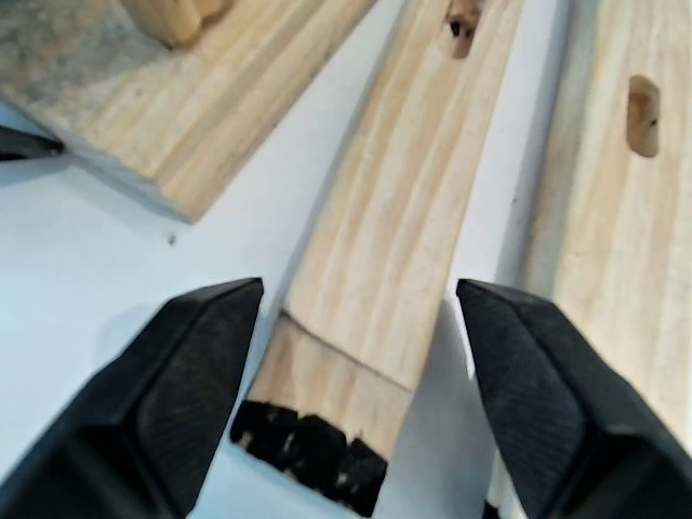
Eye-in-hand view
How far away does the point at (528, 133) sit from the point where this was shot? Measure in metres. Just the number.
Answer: 0.136
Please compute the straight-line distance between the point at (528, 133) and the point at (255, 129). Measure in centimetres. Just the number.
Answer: 10.9
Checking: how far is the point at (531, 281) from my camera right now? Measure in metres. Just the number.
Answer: 0.109
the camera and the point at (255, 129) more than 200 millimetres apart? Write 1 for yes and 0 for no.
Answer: 0
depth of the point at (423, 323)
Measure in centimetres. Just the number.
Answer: 9.3
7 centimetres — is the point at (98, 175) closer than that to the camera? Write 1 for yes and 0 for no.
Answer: 0
